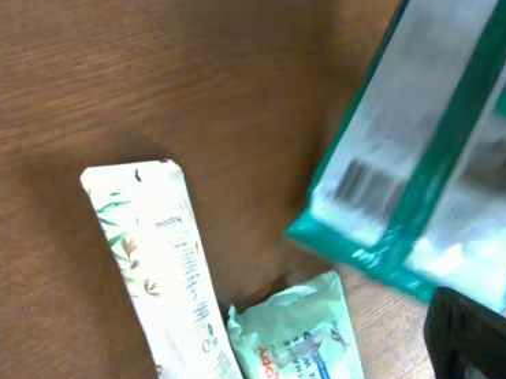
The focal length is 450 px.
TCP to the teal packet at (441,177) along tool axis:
17 centimeters
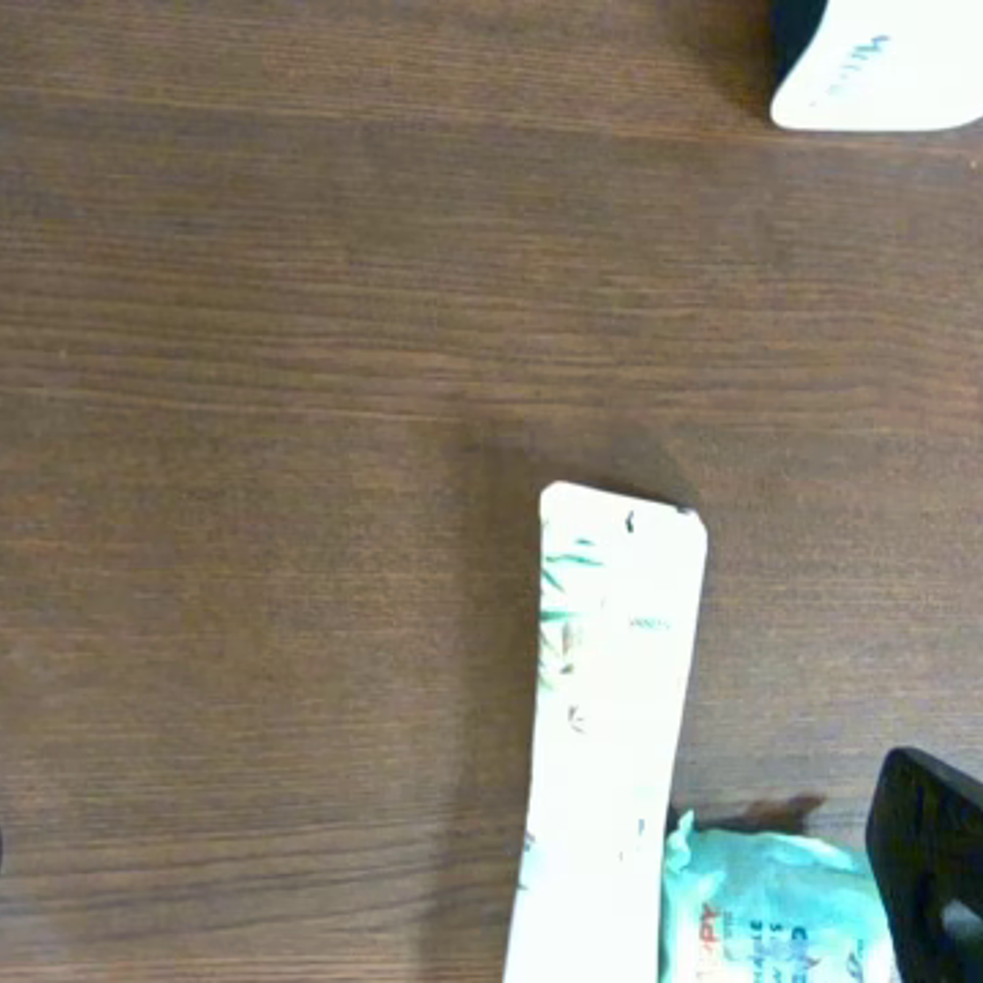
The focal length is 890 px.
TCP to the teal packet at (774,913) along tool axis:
12 centimeters
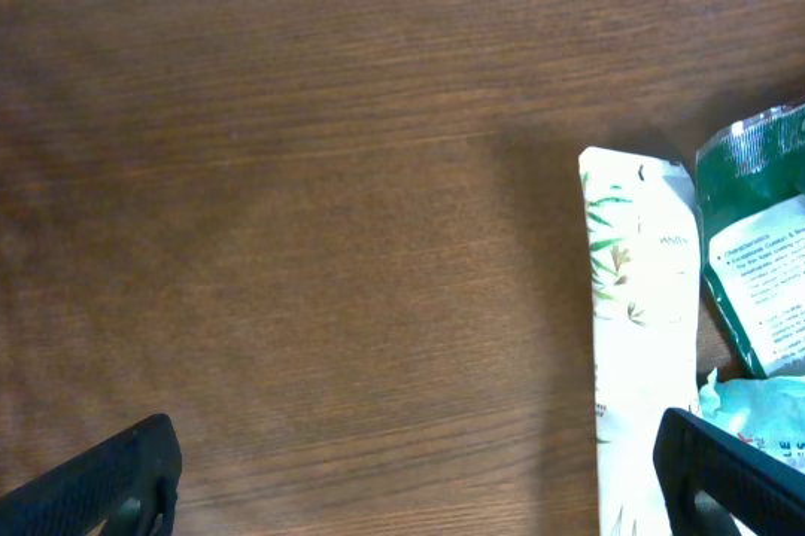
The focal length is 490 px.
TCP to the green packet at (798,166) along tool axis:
15 centimeters
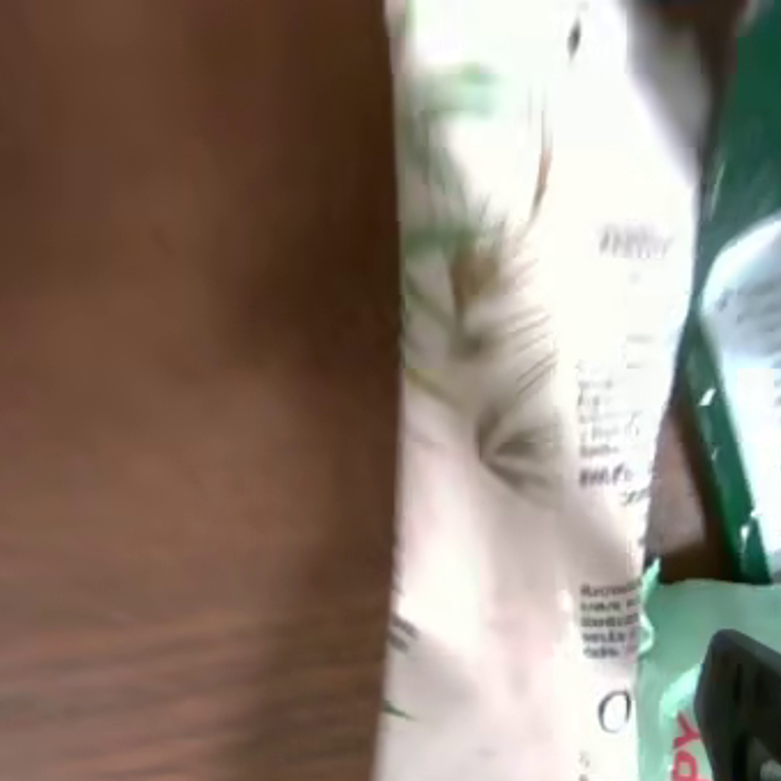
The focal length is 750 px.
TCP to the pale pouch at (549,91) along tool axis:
5 centimeters
